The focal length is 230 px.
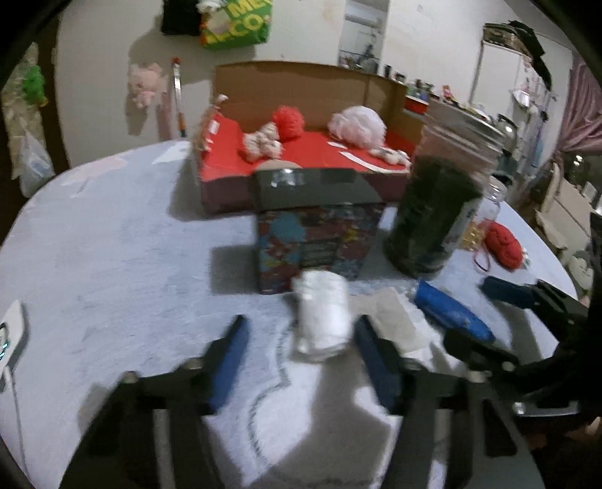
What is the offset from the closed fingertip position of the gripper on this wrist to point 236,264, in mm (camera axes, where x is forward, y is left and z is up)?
(25, 45, 33)

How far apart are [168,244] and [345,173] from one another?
0.141 metres

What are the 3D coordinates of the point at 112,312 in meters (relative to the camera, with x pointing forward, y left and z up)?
(0.115, 0.128, -0.034)

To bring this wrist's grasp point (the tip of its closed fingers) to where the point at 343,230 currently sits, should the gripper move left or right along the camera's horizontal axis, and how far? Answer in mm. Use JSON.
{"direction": "right", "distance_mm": 22}

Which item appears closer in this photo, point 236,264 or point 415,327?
point 415,327

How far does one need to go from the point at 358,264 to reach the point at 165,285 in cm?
13.0

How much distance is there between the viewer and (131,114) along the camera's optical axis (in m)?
0.830

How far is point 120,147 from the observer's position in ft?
3.084

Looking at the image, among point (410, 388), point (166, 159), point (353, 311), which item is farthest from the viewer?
point (166, 159)

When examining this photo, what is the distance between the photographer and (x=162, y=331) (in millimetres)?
114

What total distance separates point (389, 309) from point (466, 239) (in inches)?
5.63

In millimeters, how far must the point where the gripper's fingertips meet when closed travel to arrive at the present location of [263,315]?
23

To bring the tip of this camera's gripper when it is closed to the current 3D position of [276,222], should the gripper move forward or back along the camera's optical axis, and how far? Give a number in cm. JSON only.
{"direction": "back", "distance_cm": 2.6}

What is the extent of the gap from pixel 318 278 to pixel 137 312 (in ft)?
0.392

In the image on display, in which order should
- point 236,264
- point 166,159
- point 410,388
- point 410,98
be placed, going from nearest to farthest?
point 410,388, point 236,264, point 166,159, point 410,98

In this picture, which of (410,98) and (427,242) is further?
(410,98)

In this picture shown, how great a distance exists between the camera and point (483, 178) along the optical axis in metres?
0.101

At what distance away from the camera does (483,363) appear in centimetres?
8.6

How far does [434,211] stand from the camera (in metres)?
0.129

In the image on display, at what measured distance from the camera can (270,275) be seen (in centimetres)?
13.1

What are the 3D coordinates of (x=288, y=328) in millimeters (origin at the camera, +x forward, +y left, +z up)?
(129, 7, -39)

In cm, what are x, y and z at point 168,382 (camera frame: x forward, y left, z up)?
(6.5, 4.8, -4.4)

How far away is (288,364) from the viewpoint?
0.114 metres

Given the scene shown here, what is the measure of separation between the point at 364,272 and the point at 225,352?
0.373 feet

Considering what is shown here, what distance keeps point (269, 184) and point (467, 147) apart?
0.114 meters

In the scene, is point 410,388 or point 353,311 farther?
point 353,311

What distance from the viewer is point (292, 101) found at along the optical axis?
1.119 ft
